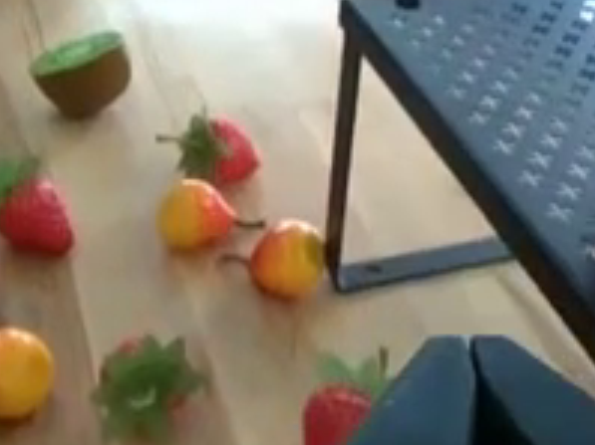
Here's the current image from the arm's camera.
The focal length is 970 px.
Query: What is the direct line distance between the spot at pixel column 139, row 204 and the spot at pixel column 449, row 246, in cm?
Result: Around 14.8 cm, point to point.
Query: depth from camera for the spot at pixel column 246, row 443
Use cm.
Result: Looks like 35.8 cm.
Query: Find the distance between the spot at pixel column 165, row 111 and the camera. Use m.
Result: Maybe 0.537 m.
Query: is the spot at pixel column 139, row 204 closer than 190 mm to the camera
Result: No
